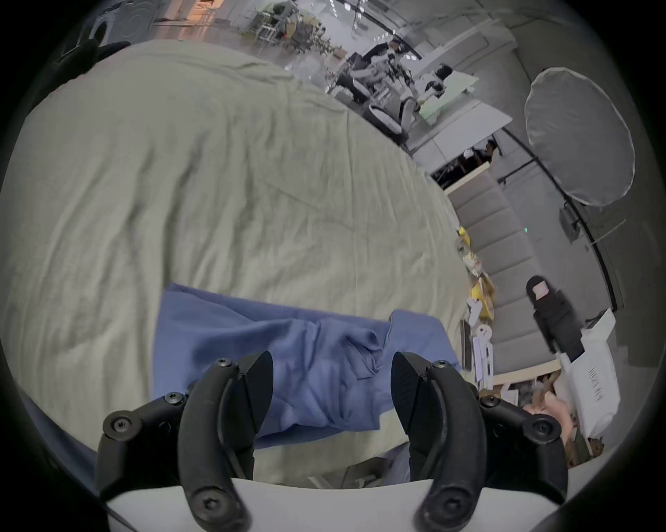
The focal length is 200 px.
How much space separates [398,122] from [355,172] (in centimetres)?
270.2

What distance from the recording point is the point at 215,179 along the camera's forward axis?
204 mm

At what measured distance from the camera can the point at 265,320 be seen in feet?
0.60

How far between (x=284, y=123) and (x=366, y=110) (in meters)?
2.69

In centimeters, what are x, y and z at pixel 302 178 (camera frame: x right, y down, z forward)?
(-5.0, -14.7, 30.4)

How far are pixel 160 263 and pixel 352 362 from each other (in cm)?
23.4

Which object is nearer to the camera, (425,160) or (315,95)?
(315,95)

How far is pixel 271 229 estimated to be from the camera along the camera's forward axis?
0.764 feet

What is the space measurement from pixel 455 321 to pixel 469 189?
3.071 ft

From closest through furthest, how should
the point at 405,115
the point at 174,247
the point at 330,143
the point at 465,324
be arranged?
the point at 174,247, the point at 330,143, the point at 465,324, the point at 405,115

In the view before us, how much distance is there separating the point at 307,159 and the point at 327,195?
88 mm

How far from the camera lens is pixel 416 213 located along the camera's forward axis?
57.2cm

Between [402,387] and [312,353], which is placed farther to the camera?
[312,353]

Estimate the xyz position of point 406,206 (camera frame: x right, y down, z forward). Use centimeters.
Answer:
(21.7, -18.1, 54.5)

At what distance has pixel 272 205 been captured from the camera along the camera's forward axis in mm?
246

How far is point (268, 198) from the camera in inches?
9.65

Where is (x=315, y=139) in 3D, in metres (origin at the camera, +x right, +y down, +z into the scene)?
(-0.040, -0.289, 0.384)

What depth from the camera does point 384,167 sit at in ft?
1.88

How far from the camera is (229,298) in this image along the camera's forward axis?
0.563 feet

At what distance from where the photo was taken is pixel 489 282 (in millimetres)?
707

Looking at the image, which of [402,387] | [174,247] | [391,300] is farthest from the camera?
[391,300]

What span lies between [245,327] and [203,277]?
0.205 feet

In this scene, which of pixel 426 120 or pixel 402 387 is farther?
pixel 426 120
